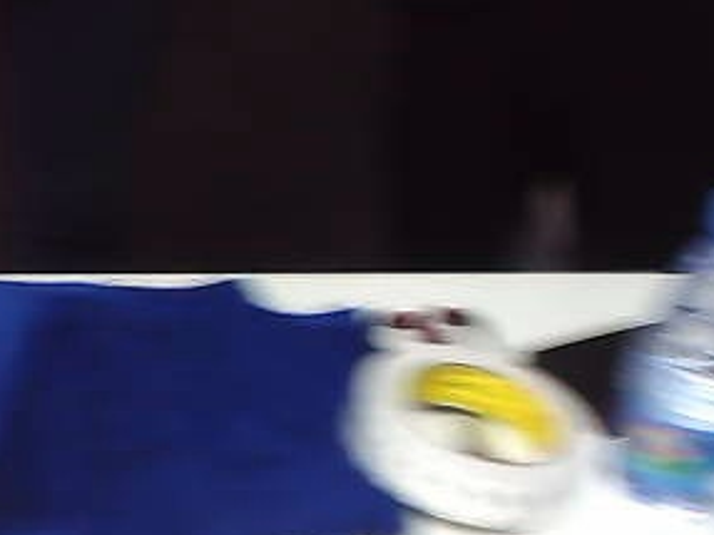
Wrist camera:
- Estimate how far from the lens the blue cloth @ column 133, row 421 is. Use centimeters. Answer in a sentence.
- I'd estimate 53.9 cm.
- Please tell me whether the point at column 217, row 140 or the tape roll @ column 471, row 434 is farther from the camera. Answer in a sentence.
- The point at column 217, row 140 is further.
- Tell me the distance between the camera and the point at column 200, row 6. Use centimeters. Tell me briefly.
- Approximately 296.7 cm.
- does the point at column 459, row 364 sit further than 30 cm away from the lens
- Yes
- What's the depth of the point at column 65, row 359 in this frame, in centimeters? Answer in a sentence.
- That's 57.6 cm.
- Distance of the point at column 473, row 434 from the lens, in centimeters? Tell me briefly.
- Estimated at 52.5 cm.
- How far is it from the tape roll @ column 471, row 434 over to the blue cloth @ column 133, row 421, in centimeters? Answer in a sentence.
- They're about 15.4 cm apart.
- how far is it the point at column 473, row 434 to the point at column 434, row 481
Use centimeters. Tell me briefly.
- About 3.3 cm.
